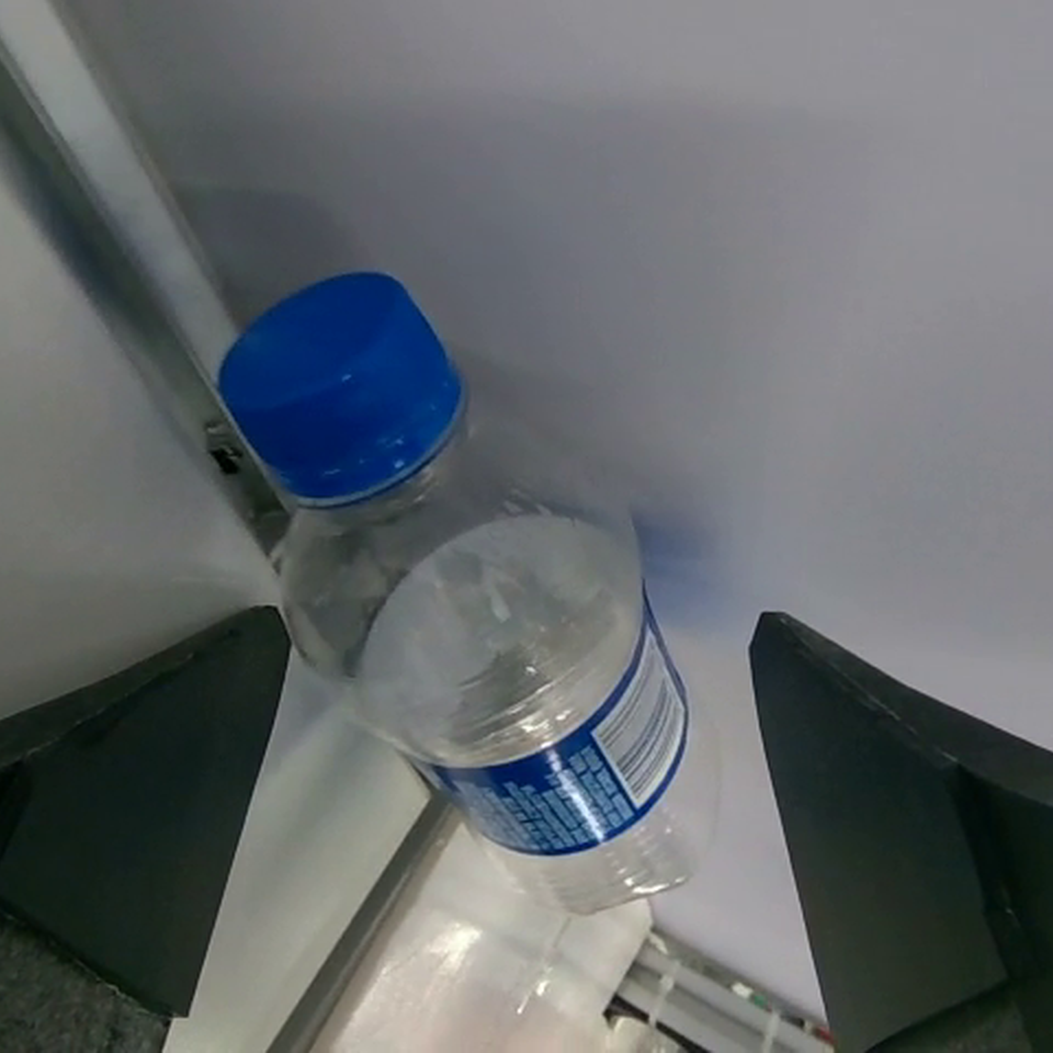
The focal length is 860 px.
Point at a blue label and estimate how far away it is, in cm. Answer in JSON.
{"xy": [562, 799], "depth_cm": 15.7}
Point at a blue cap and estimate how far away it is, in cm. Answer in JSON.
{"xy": [343, 389], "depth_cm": 11.2}
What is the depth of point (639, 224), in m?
0.119
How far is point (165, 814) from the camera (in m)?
0.106
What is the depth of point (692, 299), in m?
0.125
